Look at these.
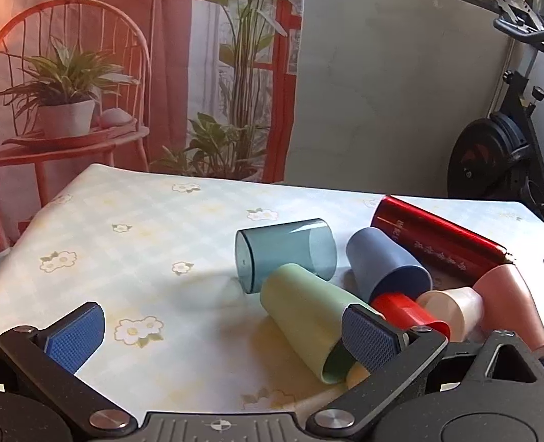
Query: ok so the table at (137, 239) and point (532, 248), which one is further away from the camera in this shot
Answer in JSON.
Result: {"result": "point (532, 248)"}
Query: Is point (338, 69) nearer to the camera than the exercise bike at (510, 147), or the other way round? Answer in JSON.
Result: {"result": "exercise bike at (510, 147)"}
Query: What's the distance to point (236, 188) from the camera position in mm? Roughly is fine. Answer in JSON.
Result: {"result_mm": 615}
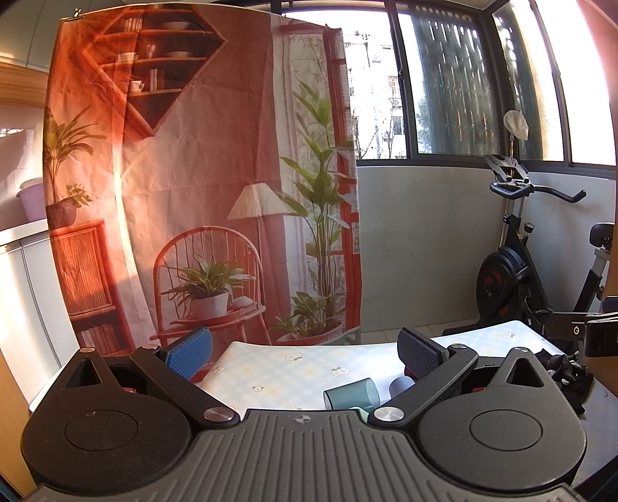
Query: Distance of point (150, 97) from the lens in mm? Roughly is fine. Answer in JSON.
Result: {"result_mm": 744}
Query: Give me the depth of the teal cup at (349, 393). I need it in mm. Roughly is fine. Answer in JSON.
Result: {"result_mm": 487}
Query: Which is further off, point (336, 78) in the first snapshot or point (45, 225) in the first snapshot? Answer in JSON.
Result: {"result": "point (336, 78) in the first snapshot"}
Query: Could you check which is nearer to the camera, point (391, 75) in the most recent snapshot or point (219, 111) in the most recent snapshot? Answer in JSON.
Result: {"result": "point (219, 111) in the most recent snapshot"}
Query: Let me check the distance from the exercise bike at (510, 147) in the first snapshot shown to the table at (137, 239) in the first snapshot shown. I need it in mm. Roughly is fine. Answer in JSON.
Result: {"result_mm": 1295}
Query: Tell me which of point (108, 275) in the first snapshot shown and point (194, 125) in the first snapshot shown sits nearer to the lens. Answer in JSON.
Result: {"result": "point (108, 275) in the first snapshot shown"}
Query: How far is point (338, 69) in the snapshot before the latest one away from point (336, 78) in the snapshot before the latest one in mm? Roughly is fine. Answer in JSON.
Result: {"result_mm": 41}
